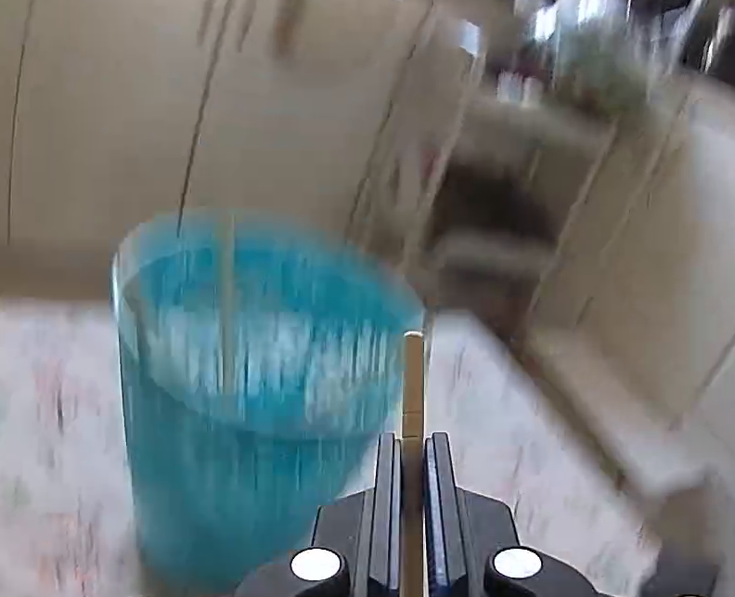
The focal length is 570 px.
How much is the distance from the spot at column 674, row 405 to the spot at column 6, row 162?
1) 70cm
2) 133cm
2
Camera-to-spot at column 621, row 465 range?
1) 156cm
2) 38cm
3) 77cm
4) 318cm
3
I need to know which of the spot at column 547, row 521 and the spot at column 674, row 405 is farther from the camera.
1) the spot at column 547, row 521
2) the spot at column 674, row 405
2
